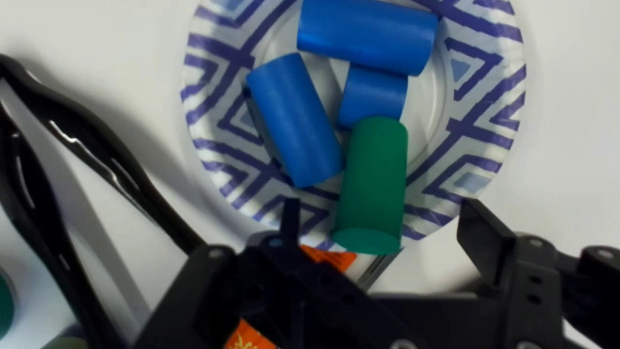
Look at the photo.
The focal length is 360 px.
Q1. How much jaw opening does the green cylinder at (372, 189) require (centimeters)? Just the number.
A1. 3

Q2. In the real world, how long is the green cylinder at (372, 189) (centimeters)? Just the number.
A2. 6

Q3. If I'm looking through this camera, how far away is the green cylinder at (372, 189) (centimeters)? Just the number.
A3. 15

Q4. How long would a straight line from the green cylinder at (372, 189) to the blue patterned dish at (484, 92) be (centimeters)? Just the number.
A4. 7

